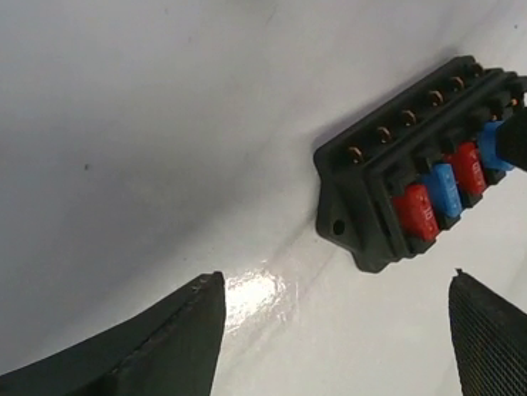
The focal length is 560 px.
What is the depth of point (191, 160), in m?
0.17
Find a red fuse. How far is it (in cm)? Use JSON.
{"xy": [413, 207], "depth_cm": 18.3}
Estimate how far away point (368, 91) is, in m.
0.21
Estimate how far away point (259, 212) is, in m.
0.18
